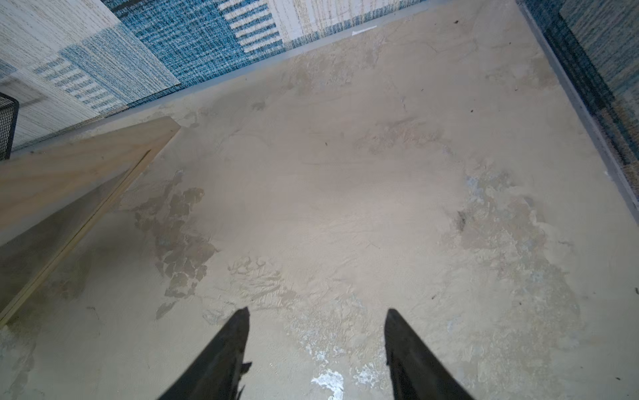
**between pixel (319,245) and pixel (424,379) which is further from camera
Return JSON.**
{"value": "pixel (319,245)"}

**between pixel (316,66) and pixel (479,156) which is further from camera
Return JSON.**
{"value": "pixel (316,66)"}

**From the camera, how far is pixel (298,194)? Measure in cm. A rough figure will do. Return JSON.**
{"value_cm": 30}

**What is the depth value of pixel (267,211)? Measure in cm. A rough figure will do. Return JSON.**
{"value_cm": 30}

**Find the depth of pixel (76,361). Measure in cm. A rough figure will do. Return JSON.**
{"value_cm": 32}

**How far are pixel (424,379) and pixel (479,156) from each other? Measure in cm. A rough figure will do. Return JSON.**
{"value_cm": 27}

